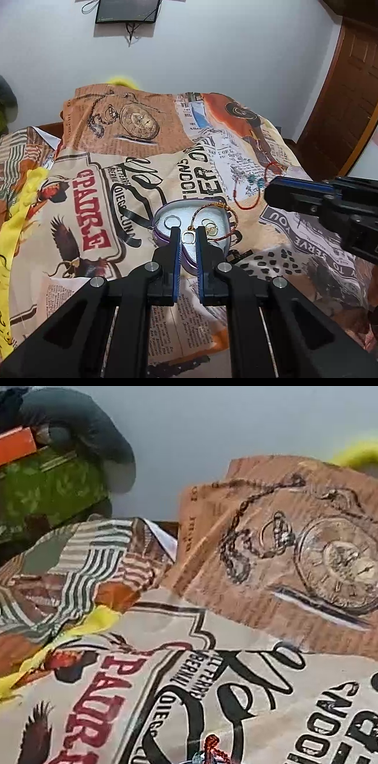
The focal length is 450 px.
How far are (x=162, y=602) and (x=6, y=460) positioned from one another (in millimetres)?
1149

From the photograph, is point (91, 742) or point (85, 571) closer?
point (91, 742)

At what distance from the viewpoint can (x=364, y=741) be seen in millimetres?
264

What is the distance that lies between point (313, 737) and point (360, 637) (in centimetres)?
22.2

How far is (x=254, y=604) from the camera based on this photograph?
19.94 inches

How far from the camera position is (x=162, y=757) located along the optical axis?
0.28 m

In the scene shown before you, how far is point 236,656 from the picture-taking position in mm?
393

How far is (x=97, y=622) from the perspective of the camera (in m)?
0.58

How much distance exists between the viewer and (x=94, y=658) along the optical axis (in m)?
0.37

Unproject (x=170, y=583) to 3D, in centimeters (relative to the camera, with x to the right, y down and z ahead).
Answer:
(-2.2, 1.0, 53.8)

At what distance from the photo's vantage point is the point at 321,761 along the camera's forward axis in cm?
25.8

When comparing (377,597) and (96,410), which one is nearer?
(377,597)

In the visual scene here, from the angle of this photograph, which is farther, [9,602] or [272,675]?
[9,602]

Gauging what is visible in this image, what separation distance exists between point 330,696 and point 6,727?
0.26 meters

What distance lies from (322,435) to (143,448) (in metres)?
0.69

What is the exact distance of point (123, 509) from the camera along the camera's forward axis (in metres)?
1.89

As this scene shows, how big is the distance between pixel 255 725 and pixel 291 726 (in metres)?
0.03

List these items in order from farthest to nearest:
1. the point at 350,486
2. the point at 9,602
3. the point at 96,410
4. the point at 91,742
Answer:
1. the point at 96,410
2. the point at 9,602
3. the point at 350,486
4. the point at 91,742

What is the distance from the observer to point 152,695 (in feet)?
1.08

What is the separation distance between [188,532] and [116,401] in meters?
1.22

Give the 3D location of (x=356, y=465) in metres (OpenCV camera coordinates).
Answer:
(0.500, -0.353, 1.271)

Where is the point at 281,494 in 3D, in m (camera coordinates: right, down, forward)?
(0.120, -0.110, 0.576)

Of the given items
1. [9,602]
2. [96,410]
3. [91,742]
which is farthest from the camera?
[96,410]
